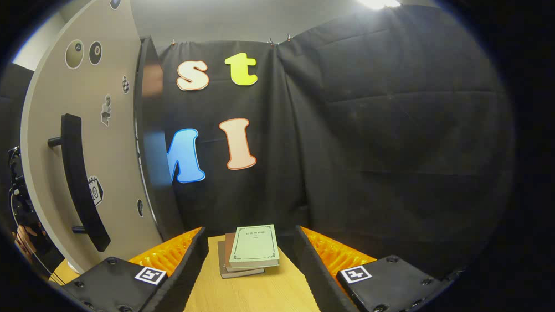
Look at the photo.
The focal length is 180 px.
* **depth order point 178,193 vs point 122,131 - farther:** point 178,193
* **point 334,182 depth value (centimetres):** 80.3
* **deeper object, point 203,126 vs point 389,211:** point 203,126
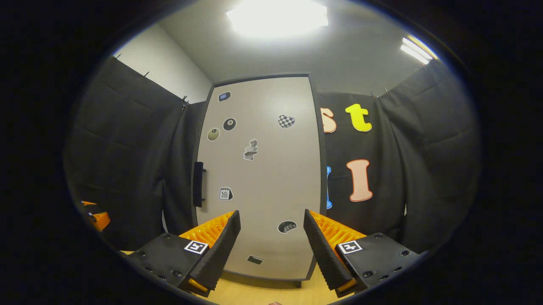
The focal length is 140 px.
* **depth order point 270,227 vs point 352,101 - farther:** point 352,101
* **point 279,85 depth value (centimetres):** 38.8
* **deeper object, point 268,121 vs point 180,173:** point 180,173
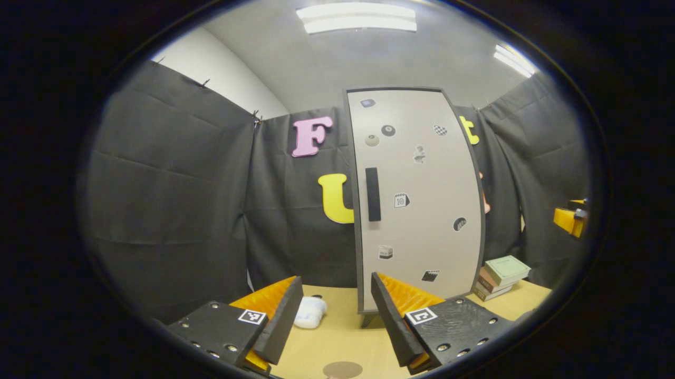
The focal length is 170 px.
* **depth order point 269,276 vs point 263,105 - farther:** point 263,105
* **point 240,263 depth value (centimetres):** 87.6
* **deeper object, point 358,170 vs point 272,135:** point 272,135
